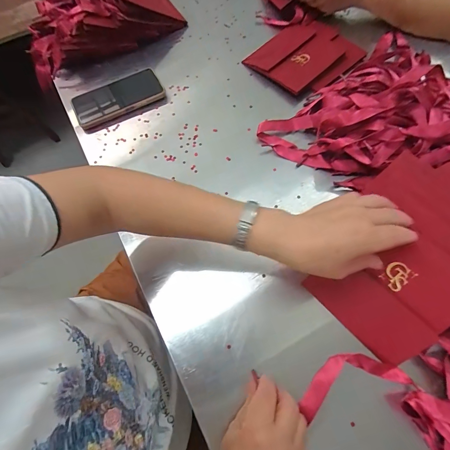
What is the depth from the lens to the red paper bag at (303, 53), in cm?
53.8
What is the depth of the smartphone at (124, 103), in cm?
51.7
